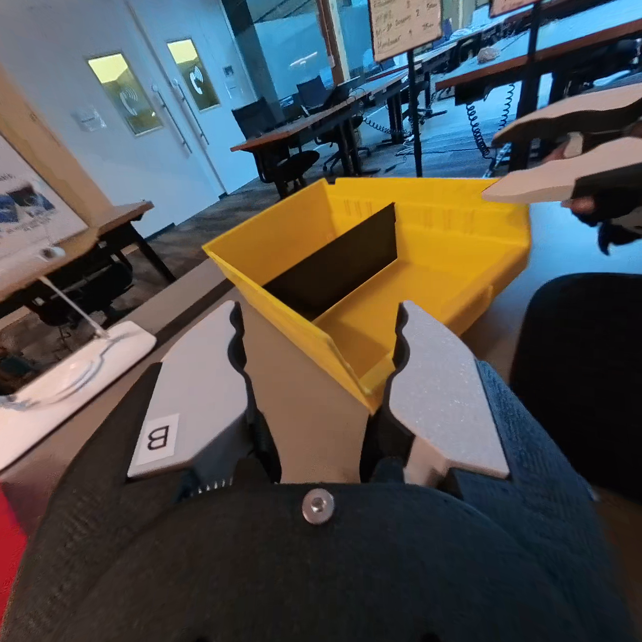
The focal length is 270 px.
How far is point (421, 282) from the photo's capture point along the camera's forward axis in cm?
31.9

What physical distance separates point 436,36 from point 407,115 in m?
3.721

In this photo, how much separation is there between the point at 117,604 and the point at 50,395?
1.624 feet

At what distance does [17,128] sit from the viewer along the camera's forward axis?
3505 mm

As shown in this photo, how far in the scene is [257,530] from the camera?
0.046m

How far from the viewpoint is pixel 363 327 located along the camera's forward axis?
0.295 meters

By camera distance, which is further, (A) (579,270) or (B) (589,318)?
(A) (579,270)

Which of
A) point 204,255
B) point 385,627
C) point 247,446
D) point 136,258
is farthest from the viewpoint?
point 136,258

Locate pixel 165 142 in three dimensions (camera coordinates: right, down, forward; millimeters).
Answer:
(-2276, -2603, 3938)

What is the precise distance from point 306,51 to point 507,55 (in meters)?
4.813

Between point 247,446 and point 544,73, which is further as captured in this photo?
point 544,73

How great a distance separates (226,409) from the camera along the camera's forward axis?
0.072 meters

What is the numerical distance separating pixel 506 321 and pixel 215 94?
5737mm

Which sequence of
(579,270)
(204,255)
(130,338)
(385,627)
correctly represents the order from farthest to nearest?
(204,255) → (130,338) → (579,270) → (385,627)

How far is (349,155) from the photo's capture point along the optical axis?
2985 millimetres

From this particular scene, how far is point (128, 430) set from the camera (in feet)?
0.220

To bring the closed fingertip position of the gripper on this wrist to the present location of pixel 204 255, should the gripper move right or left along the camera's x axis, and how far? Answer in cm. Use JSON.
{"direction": "left", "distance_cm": 123.3}

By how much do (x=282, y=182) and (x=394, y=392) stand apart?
2.668m

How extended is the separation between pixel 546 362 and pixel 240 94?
607.2 cm

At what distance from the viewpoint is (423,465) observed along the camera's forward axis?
0.065 m

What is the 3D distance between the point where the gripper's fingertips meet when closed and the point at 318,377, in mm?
140

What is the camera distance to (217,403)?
7.4cm

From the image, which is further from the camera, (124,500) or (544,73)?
(544,73)

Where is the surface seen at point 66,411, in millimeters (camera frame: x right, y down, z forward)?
(-327, 117, 346)

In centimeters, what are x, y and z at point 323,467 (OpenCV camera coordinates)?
(0.2, 11.0, 20.2)

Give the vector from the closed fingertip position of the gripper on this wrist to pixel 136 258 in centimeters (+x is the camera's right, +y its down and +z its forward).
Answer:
(-242.5, -81.2, 340.5)

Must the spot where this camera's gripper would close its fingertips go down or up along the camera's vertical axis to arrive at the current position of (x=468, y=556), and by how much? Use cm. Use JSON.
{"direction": "down", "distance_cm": 4.8}
